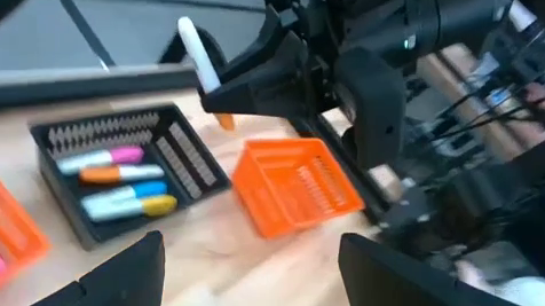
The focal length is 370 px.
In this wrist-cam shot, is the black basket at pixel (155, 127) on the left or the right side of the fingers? Left.
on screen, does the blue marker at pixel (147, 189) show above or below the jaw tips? Above.
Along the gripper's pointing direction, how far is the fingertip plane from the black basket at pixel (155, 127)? 29.4 centimeters.
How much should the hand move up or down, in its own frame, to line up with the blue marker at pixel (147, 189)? Down by 6.9 centimeters.
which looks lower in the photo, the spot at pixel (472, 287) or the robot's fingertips The spot at pixel (472, 287).
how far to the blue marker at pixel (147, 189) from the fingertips 26.5 centimeters.
